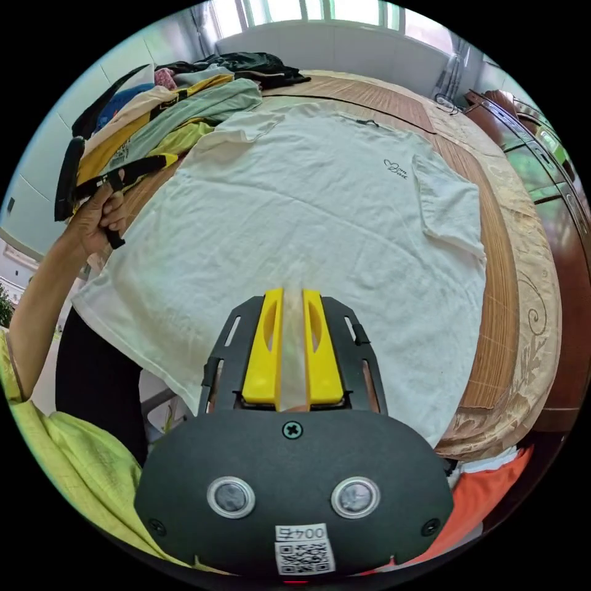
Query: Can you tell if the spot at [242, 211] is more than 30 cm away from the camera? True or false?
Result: False.
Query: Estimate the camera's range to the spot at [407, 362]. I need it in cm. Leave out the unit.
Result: 16.8
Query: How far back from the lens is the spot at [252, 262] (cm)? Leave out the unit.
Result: 20.4
